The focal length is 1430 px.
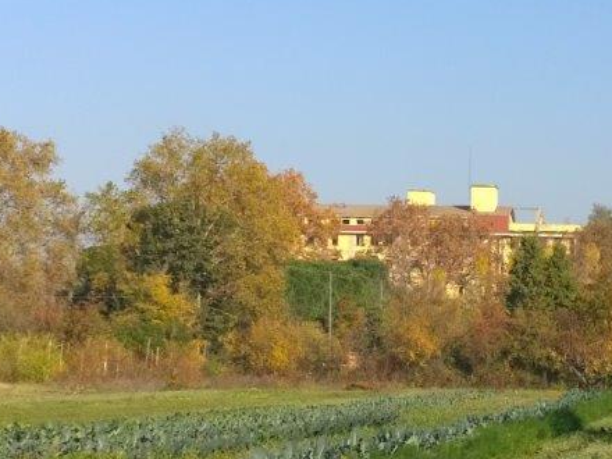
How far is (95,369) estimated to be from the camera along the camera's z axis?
75.9 m

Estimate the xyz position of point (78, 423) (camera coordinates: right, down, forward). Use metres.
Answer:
(-6.13, 5.25, 39.00)

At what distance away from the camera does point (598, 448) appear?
1388 inches

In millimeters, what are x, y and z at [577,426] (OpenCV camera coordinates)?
(8451, 6124, 43700)

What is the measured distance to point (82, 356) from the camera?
250 feet

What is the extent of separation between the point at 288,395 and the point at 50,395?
442 inches

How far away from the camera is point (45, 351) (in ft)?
240

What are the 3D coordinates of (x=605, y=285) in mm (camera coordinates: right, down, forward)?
(15916, 2979, 74764)

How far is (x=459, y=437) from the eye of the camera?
106 feet

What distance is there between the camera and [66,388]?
2664 inches

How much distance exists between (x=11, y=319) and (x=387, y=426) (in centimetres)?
4284

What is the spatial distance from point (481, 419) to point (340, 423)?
4.36 metres

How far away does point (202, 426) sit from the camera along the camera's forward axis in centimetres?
3486

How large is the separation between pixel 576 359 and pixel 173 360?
2218cm

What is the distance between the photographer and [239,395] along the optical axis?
2581 inches

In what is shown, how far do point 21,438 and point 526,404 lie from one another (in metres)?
33.8

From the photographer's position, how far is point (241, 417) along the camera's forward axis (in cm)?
3984

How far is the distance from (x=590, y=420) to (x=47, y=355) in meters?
33.4
